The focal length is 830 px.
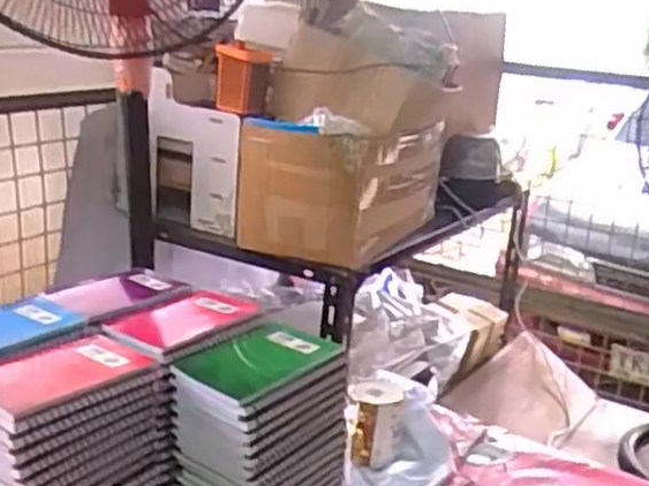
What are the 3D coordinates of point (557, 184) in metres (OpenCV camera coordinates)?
(0.595, -0.147, 2.101)

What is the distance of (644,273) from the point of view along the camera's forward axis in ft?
8.013

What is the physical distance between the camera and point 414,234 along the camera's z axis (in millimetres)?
1560

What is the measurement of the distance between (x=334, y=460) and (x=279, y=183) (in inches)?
24.14

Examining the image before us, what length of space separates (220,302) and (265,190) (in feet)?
1.657

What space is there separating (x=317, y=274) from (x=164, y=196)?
1.206ft

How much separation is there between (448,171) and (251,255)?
1.846 feet

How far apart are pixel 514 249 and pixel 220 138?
0.946 metres

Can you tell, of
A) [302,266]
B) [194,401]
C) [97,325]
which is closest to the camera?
[194,401]

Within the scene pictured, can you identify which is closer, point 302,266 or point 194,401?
point 194,401

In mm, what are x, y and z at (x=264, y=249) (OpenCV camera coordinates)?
(-98, 12, 1376)

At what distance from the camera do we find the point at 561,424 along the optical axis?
1833 mm

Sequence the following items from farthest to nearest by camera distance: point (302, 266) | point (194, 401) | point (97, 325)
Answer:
point (302, 266), point (97, 325), point (194, 401)

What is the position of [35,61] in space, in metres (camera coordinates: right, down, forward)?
(-0.796, -0.497, 2.335)

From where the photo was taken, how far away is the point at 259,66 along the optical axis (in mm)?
1390

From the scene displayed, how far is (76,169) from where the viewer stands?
1.505m

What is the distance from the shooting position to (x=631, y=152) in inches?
79.58

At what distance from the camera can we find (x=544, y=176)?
2.085 m

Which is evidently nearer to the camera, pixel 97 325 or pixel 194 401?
pixel 194 401

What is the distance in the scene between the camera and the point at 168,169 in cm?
147.7

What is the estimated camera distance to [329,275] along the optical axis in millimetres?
1303

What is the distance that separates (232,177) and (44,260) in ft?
1.171
